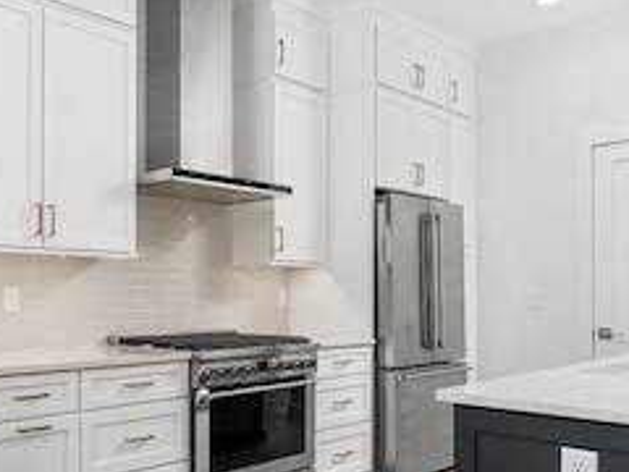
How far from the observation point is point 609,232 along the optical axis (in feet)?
16.9

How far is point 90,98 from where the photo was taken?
3.09m

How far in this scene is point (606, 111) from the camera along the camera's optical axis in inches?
206

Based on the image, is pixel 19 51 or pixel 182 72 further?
pixel 182 72

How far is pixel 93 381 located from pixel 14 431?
1.35 ft

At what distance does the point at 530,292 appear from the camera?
539 cm

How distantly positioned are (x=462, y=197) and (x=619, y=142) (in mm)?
938

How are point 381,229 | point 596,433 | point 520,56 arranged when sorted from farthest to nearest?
point 520,56, point 381,229, point 596,433

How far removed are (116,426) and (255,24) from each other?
2.53 metres

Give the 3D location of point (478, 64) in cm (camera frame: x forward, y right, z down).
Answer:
(571, 106, -120)

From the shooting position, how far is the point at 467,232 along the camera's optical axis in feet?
17.9

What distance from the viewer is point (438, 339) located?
15.6 ft

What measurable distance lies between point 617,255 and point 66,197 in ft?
11.8

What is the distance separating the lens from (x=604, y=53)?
5.27 m

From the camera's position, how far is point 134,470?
2846 mm

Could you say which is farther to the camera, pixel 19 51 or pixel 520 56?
pixel 520 56

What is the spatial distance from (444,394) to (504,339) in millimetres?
3536

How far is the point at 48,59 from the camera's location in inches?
114

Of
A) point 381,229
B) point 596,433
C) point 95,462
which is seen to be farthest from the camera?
point 381,229

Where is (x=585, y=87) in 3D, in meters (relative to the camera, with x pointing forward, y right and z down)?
(5.32, 1.62, -0.92)

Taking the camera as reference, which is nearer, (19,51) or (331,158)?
(19,51)

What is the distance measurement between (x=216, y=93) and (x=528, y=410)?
2428 millimetres

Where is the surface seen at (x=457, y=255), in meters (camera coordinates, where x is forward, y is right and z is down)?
(5.02, 0.84, 0.15)
